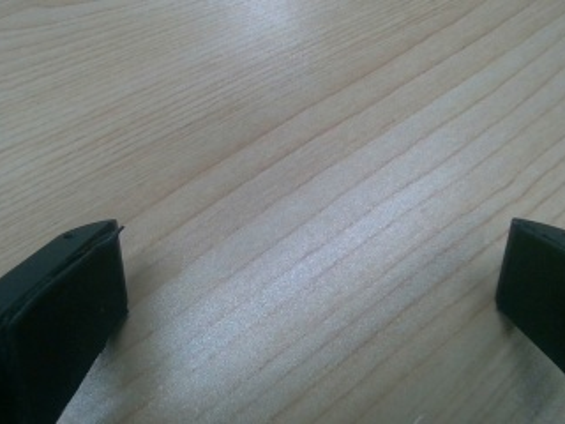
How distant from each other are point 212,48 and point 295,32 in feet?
0.10

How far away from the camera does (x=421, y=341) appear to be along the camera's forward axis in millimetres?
93

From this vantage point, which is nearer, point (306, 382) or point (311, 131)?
point (306, 382)

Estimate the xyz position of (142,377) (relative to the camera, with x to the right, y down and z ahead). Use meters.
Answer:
(-0.033, 0.039, 0.088)

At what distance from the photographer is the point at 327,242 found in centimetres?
10.4

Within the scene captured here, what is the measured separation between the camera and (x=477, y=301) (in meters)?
0.10

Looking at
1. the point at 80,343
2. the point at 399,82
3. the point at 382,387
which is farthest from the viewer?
the point at 399,82

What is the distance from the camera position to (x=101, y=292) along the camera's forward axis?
0.07 m

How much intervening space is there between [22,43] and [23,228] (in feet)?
0.25

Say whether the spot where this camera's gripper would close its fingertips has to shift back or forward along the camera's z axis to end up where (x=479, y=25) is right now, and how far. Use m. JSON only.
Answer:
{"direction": "forward", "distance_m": 0.030}

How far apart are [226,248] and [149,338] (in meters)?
0.03

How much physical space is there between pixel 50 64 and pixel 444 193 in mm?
138

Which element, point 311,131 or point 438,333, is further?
point 311,131

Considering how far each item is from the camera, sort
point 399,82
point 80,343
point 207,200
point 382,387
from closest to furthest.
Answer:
point 80,343 < point 382,387 < point 207,200 < point 399,82

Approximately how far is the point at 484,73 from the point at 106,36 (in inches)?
5.32

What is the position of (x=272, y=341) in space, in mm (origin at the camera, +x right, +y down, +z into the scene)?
(-2, 31, 93)

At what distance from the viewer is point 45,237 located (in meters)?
0.10

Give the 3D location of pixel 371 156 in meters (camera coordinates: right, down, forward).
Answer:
(0.027, -0.017, 0.117)

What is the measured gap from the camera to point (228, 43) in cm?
13.7

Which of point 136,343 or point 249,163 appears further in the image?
point 249,163

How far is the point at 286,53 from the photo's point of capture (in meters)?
0.14

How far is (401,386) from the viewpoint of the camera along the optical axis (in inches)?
3.50

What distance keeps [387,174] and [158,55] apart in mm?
89

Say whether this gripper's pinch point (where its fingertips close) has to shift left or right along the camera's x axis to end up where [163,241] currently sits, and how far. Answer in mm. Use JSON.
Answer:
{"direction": "left", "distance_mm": 38}

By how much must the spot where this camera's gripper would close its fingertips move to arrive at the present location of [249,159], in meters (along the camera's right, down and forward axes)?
(-0.016, -0.023, 0.002)

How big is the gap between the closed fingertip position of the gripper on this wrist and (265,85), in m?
0.05

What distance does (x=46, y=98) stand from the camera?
0.409 ft
